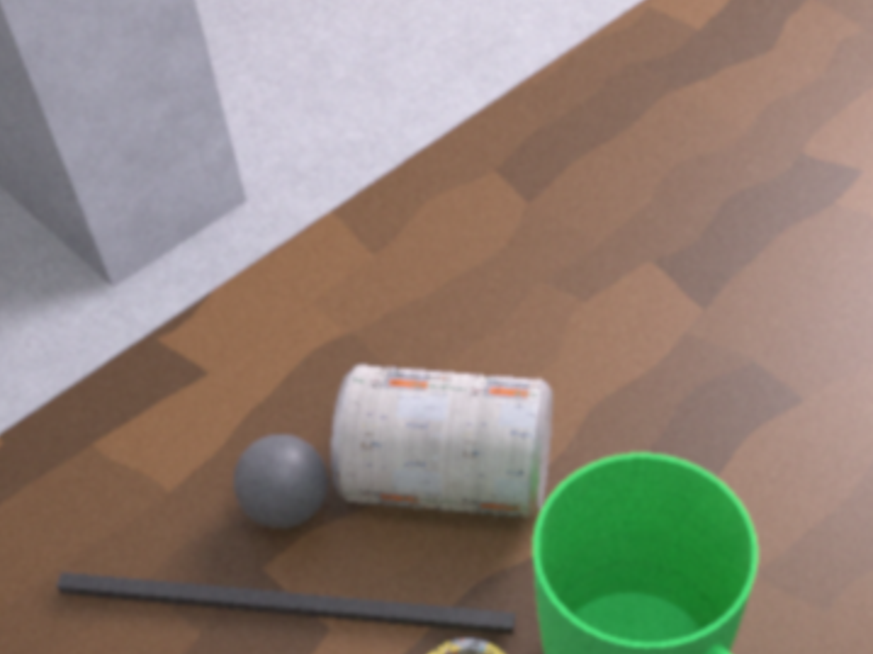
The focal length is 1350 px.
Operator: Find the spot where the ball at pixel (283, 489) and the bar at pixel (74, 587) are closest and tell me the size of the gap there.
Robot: approx. 1.4 inches
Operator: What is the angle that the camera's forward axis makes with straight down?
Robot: approx. 40 degrees
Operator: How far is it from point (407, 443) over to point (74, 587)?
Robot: approx. 7.6 inches
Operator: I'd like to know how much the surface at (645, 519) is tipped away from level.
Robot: approx. 87 degrees
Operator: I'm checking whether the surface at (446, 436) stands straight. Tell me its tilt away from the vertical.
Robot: approx. 59 degrees
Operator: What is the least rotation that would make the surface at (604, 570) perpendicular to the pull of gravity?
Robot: approx. 86 degrees
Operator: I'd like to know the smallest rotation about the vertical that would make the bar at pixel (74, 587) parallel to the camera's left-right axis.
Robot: approx. 9 degrees
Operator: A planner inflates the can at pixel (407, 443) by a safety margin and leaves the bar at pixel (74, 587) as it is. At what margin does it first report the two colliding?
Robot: approx. 2.1 inches
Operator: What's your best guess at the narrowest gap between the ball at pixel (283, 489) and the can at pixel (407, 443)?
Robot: approx. 0.3 inches
